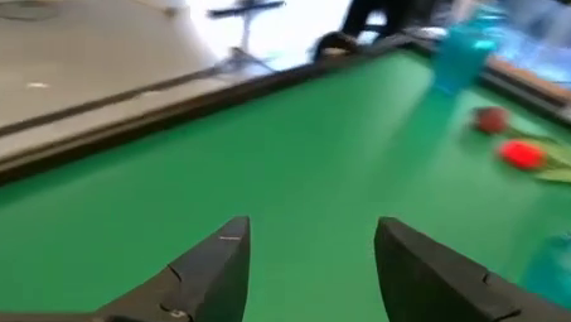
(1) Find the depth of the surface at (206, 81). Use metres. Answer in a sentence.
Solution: Relative to the camera, the surface at (206, 81) sits at a depth of 2.21 m.
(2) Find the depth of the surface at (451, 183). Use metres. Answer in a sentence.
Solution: Relative to the camera, the surface at (451, 183) sits at a depth of 0.48 m.
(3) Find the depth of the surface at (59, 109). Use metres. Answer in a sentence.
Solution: Relative to the camera, the surface at (59, 109) sits at a depth of 1.77 m.
